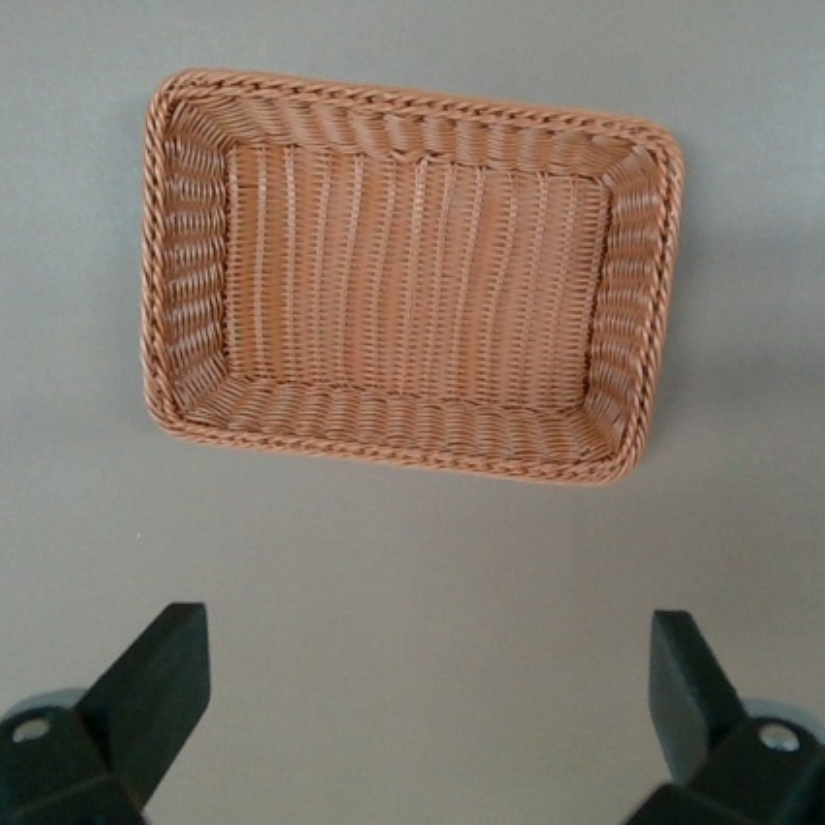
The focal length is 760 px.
I need the width of the brown basket.
24.5 centimetres.

